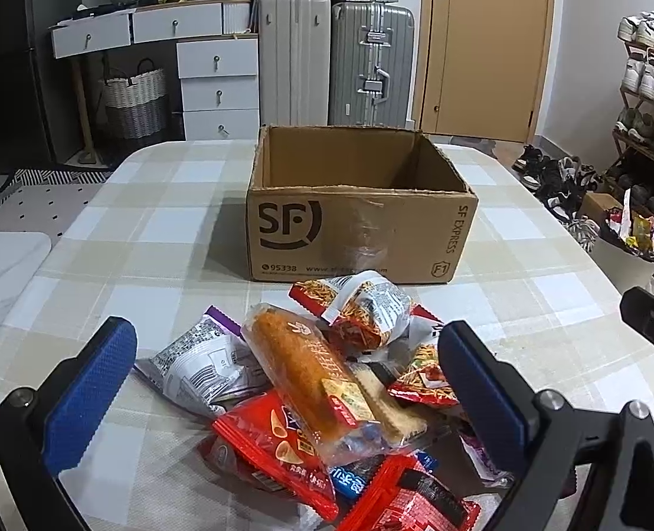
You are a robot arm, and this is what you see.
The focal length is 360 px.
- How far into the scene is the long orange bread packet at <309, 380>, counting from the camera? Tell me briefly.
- Maybe 17.0 centimetres.
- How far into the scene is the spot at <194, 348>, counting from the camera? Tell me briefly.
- Maybe 21.9 centimetres.
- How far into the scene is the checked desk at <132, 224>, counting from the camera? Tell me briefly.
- Maybe 38.9 centimetres.
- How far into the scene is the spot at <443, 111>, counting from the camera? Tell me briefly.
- Maybe 220.4 centimetres.
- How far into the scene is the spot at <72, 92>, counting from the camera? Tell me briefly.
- Maybe 133.7 centimetres.
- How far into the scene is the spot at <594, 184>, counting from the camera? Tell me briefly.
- Maybe 158.4 centimetres.
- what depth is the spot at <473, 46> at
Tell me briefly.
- Looks like 192.4 centimetres.
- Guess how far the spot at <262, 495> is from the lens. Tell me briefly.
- Its depth is about 18.3 centimetres.
